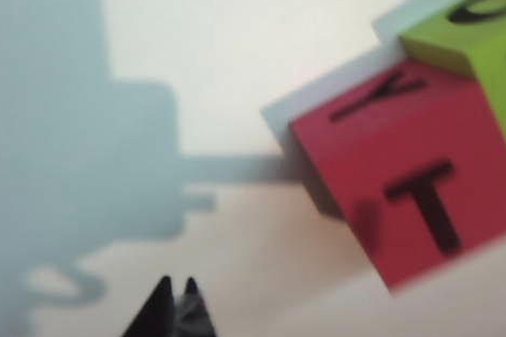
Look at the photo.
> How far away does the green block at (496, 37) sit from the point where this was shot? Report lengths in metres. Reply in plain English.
From the viewpoint of this photo, the green block at (496, 37) is 0.131 metres away.
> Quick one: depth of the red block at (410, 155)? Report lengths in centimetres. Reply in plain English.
The red block at (410, 155) appears at a camera distance of 14.1 centimetres.
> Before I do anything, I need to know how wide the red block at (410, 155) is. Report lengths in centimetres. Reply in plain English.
The red block at (410, 155) has a width of 4.9 centimetres.
